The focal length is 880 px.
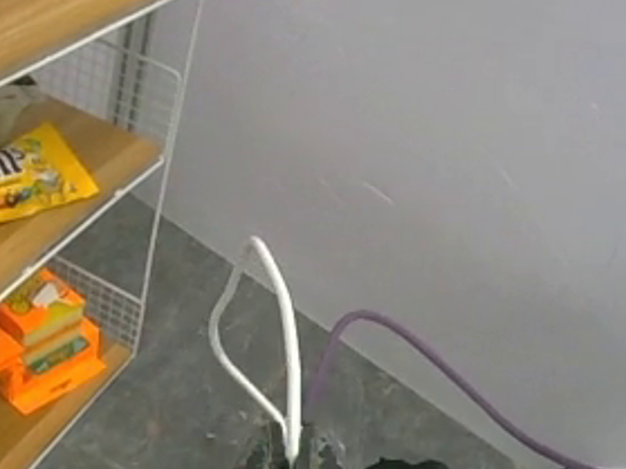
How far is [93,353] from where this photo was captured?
0.856m

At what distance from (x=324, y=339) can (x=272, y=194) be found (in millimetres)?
187

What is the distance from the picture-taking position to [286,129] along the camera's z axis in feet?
3.377

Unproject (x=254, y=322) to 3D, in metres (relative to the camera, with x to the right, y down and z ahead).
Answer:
(-0.067, 0.101, 1.007)

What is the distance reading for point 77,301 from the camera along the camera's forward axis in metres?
0.807

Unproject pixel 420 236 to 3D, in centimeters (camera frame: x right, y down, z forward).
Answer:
(11.8, 0.4, 97.3)

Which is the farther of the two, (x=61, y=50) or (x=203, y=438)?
(x=203, y=438)

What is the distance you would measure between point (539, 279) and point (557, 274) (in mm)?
20

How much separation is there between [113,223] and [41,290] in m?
0.299

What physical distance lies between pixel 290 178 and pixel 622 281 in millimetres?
393

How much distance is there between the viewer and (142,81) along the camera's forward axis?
44.35 inches

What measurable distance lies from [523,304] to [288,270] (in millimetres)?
302

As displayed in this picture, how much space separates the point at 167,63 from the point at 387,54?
0.306 m

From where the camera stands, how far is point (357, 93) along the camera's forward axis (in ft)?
3.158

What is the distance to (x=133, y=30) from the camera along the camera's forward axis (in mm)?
1079

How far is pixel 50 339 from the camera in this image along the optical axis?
2.608 ft

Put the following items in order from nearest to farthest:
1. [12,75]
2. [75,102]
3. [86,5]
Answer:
1. [12,75]
2. [86,5]
3. [75,102]

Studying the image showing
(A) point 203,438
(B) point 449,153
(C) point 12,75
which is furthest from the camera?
(B) point 449,153

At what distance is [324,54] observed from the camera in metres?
0.971

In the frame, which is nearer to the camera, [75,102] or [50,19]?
[50,19]

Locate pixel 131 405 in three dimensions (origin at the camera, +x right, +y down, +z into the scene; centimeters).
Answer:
(-18.0, 16.9, 85.5)

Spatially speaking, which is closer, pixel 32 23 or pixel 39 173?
pixel 32 23

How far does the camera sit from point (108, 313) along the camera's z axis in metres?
0.923
